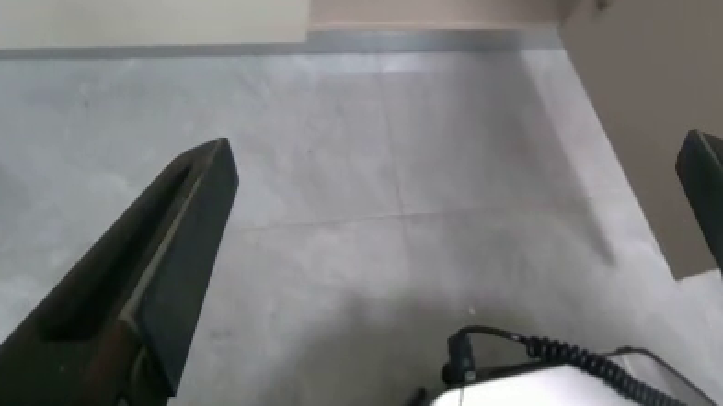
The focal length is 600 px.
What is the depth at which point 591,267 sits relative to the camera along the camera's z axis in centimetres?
89.6

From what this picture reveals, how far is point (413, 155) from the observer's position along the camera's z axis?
2.944 ft

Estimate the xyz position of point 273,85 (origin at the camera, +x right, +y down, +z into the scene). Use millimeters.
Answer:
(-126, -174, 889)

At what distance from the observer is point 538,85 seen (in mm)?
967

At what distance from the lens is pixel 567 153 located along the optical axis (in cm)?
94.2

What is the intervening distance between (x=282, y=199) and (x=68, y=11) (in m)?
0.34

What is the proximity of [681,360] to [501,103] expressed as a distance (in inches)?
19.08

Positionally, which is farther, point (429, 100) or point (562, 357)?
point (429, 100)

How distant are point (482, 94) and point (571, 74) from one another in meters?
0.17

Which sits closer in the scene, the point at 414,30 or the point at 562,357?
the point at 562,357

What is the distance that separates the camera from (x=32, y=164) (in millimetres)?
800

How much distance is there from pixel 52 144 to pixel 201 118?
7.40 inches

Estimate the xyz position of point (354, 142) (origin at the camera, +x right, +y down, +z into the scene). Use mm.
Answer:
(-8, -91, 888)

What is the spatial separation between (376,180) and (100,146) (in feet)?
1.22

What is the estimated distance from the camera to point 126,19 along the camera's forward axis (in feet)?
2.32

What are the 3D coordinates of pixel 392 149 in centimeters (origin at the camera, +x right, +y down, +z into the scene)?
(4.9, -8.1, 89.4)

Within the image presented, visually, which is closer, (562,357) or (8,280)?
(562,357)

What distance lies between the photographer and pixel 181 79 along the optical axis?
86.8 centimetres

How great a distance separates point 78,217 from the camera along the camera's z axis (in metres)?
0.79

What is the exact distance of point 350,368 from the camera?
0.79 m

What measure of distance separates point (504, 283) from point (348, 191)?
0.26 m
